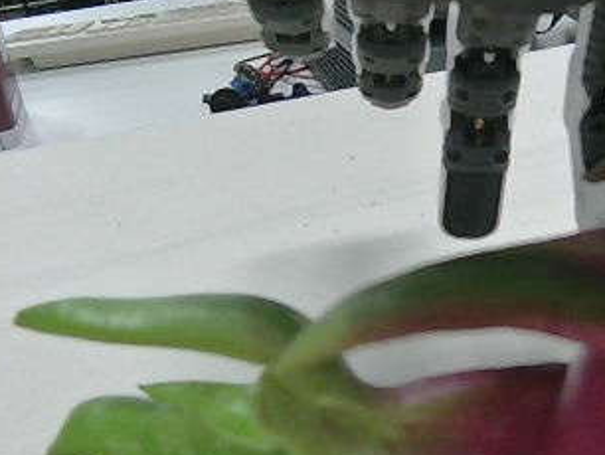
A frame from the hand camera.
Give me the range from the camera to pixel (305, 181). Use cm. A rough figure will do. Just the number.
37
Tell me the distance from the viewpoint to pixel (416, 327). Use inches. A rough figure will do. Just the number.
5
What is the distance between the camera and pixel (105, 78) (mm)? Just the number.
826
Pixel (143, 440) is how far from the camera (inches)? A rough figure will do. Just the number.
8
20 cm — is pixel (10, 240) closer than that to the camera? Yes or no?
no
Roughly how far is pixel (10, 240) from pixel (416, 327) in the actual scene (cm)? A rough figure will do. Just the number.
26
